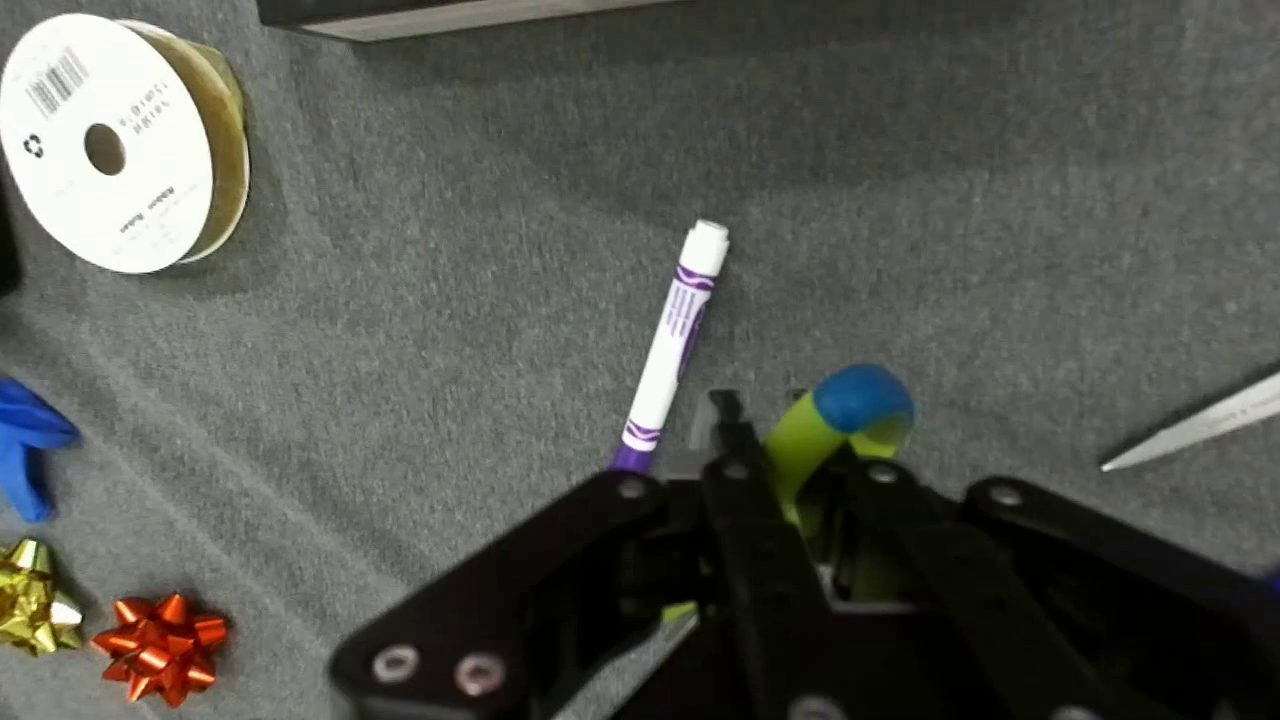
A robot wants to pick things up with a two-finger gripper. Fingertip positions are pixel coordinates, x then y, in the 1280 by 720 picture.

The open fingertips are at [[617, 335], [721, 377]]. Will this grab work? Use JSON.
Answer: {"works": true}

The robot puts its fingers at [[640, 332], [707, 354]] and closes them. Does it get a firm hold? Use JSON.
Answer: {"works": true}

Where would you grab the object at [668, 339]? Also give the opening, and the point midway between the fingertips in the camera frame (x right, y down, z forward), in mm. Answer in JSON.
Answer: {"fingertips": [[628, 331], [716, 362]], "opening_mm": 37, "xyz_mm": [13, -6, 289]}

